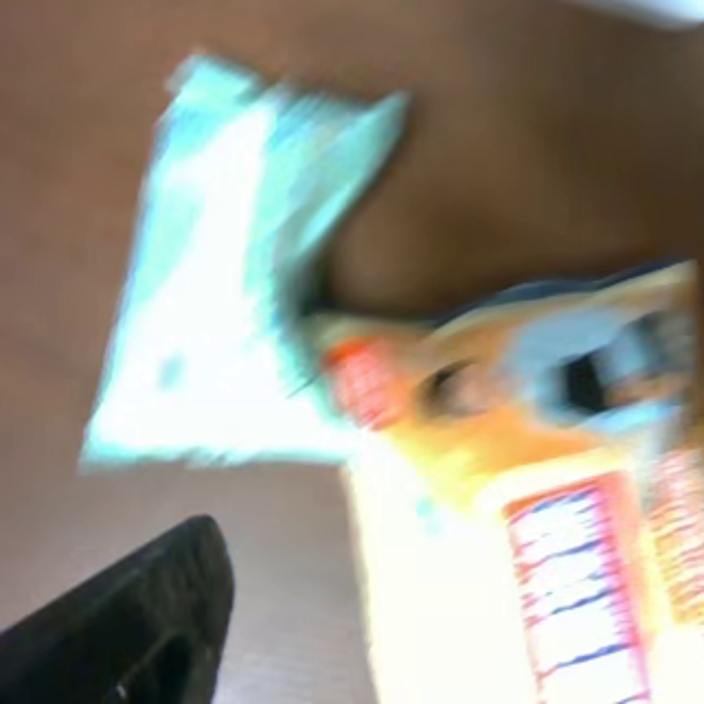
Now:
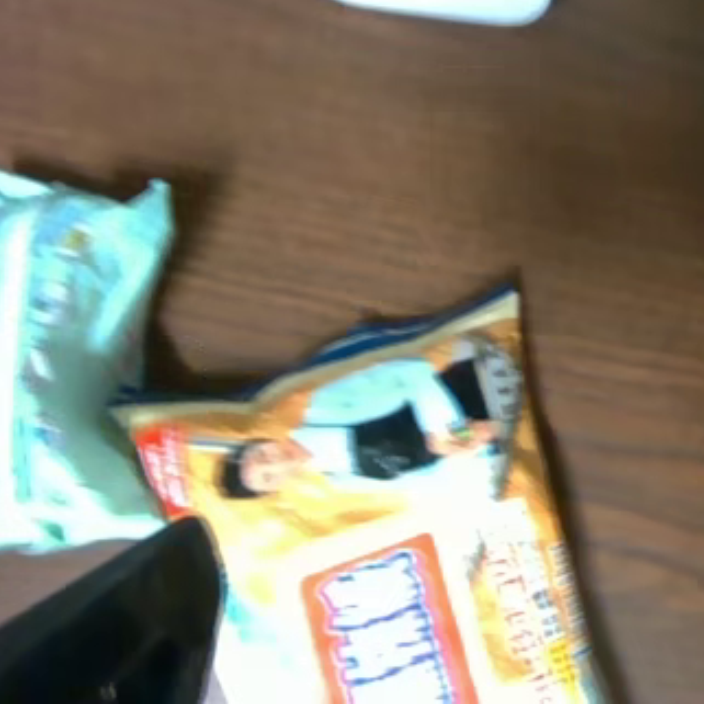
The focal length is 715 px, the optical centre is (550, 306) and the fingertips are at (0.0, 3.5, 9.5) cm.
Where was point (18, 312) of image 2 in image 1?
[247, 203]
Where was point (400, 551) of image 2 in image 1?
[594, 485]
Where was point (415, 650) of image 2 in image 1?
[602, 583]
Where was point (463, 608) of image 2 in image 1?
[645, 547]
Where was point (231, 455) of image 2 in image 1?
[441, 372]
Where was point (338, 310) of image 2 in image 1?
[501, 255]
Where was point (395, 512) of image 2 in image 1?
[590, 447]
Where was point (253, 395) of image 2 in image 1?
[446, 323]
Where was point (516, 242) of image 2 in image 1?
[669, 216]
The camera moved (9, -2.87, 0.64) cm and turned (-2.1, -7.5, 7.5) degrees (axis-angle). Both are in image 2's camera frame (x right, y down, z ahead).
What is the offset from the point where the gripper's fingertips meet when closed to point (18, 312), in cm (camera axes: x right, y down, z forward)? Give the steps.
Match in image 1: (247, 203)
Lens distortion: small
With the camera's turn undone = (247, 203) rotated by (2.1, 7.5, -7.5) degrees = (339, 214)
Shift in x = 339 - 18 = 321 px
Pixels from centre = 339 - 550 = -211 px
Depth = (focal length × move right - pixels from centre × move ahead) / shift = (715 × 9 - (-211) × 0.64) / 321 = (6435 - (-135.04)) / 321 = 6570.04 / 321 = 20.5 cm
Right of the camera ≈ -15.5 cm
Down from the camera ≈ 0.2 cm
From the fingertips = (right, down, depth) - fingertips = (-15.5, 0.2, 20.5) - (0.0, 3.5, 9.5) = (-15.5, -3.3, 11.0) cm
Would closing now pinch that exact spot? no
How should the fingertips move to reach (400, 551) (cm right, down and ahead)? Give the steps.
Match in image 1: (594, 485)
Lens distortion: small
With the camera's turn undone = (594, 485) rotated by (2.1, 7.5, -7.5) degrees = (710, 447)
Shift in x = 710 - 400 = 310 px
Pixels from centre = 710 - 550 = 160 px
Depth = (focal length × move right - pixels from centre × move ahead) / shift = (715 × 9 - 160 × 0.64) / 310 = (6435 - 102.4) / 310 = 6332.6 / 310 = 20.4 cm
Right of the camera = (x - centre x) × depth / focal length = (400 - 550) × 20.4 / 715 = -4.3 cm
Down from the camera = (y - centre y) × depth / focal length = (551 - 306) × 20.4 / 715 = 7.0 cm
From the fingertips = (right, down, depth) - fingertips = (-4.3, 7.0, 20.4) - (0.0, 3.5, 9.5) = (-4.3, 3.5, 10.9) cm
Would closing now pinch that exact spot? no
